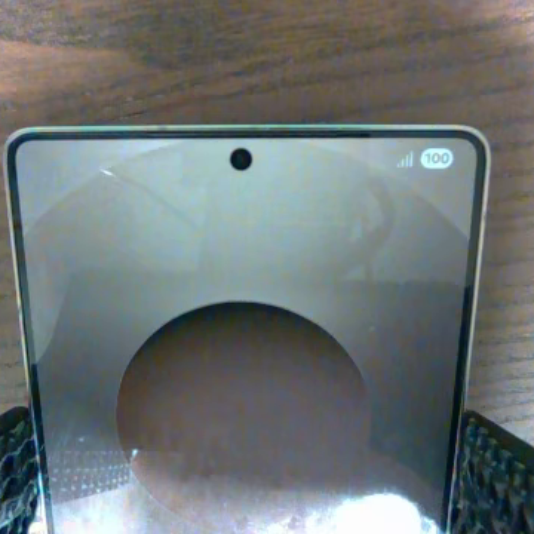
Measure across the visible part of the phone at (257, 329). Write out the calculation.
Physical size ≈ 8.0 cm
Opposite edges: (22, 329), (472, 329)
Size in pixels = 472 - 22 = 450 px
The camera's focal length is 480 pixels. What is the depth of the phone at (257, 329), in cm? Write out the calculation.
Depth = focal length * physical size / size in pixels = 480 * 8.0 / 450 = 8.5 cm
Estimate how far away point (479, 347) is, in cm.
9.1
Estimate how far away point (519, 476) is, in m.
0.07
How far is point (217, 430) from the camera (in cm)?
8.8
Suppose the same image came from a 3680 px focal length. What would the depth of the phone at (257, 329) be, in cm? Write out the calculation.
Depth = focal length * physical size / size in pixels = 3680 * 8.0 / 450 = 65.4 cm
